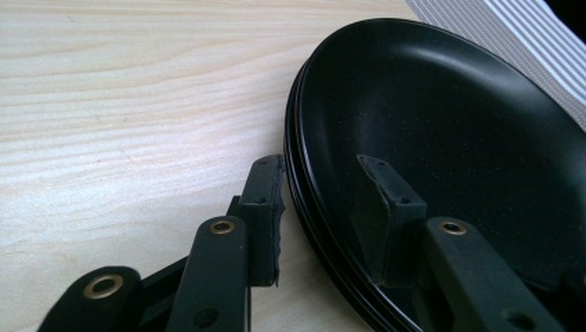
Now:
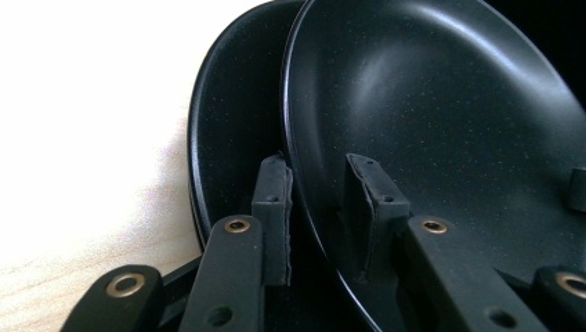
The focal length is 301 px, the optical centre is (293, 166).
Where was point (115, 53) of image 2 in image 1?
[214, 112]
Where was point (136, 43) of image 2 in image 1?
[225, 101]
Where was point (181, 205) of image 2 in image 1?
[284, 217]
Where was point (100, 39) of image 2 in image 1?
[202, 104]
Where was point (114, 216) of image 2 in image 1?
hidden
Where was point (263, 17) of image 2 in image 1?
[318, 66]
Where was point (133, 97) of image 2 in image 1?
[233, 143]
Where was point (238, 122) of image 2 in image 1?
[318, 152]
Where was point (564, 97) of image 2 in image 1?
out of view
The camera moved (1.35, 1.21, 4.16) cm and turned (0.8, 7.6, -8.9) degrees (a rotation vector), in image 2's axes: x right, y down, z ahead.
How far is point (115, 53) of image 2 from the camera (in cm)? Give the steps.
In image 1: (214, 112)
Lens distortion: small
Without the rotation = (214, 112) rotated by (-0.8, -7.6, 8.9) degrees = (180, 99)
Shift in x = 180 - 115 = 65 px
Pixels from centre = 180 - 293 = -113 px
Depth = (focal length * move right - pixels from centre * move ahead) / shift = (301 * 1.35 - (-113) * 4.16) / 65 = (406.35 - (-470.08)) / 65 = 876.43 / 65 = 13.5 cm
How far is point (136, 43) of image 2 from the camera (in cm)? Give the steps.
In image 1: (225, 101)
Lens distortion: small
Without the rotation = (225, 101) rotated by (-0.8, -7.6, 8.9) degrees = (193, 90)
Shift in x = 193 - 136 = 57 px
Pixels from centre = 193 - 293 = -100 px
Depth = (focal length * move right - pixels from centre * move ahead) / shift = (301 * 1.35 - (-100) * 4.16) / 57 = (406.35 - (-416)) / 57 = 822.35 / 57 = 14.4 cm
